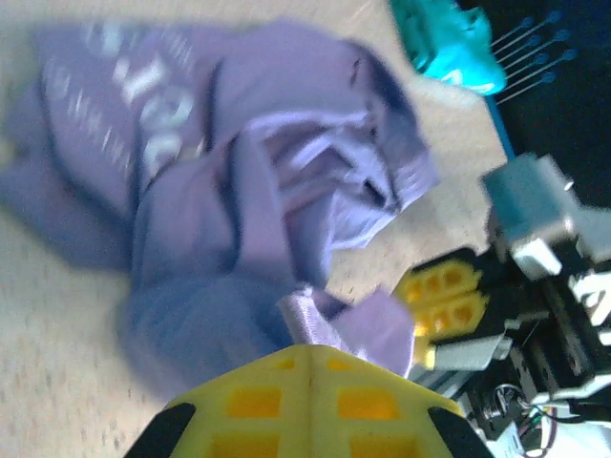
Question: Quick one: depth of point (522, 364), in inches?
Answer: I'd say 8.2 in.

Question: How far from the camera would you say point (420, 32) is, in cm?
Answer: Close to 53.1 cm.

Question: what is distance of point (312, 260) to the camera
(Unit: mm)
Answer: 270 mm.

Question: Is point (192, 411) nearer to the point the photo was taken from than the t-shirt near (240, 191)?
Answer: Yes

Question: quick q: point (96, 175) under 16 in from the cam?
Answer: Yes

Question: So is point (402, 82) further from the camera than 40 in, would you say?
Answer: No

